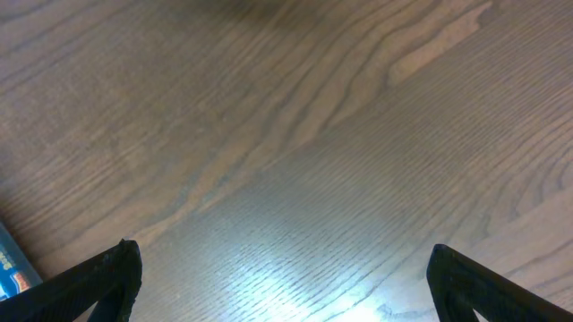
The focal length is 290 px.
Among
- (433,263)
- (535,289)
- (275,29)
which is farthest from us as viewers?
(535,289)

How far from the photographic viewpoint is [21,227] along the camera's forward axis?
281mm

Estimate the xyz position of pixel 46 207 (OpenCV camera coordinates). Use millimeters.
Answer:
(-231, 46, 280)

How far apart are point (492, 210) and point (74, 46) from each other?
433 millimetres

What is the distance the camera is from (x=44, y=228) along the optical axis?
0.281 m

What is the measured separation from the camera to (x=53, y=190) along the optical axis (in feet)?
0.913

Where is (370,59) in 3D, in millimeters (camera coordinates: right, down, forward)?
(81, -95, 273)

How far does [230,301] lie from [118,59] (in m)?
0.258

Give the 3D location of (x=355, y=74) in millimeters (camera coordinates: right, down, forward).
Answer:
(68, -80, 274)

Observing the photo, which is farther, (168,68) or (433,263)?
(168,68)

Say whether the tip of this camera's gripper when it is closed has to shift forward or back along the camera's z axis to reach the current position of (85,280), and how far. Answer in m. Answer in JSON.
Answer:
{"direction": "back", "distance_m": 0.025}

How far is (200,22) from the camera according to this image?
268mm

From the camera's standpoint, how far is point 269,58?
271 millimetres

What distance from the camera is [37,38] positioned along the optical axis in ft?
0.875

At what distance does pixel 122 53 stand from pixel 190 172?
0.127m

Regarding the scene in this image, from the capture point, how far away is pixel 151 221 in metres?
0.282

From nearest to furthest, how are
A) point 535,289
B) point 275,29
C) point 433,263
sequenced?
point 433,263
point 275,29
point 535,289

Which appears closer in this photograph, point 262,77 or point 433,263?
point 433,263

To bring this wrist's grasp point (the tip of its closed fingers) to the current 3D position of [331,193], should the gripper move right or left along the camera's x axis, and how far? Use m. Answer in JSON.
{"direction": "right", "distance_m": 0.047}

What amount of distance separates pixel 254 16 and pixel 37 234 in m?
0.298

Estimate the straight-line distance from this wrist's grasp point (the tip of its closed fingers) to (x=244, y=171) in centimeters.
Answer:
19.0

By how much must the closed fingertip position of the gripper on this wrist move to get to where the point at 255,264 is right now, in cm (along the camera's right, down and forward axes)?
(-2.8, 6.9, 19.2)

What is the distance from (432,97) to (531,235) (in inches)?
6.81

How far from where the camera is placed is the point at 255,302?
290mm

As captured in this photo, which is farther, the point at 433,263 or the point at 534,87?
the point at 534,87

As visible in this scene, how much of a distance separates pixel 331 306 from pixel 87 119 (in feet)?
0.986

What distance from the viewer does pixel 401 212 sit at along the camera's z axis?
0.285 meters
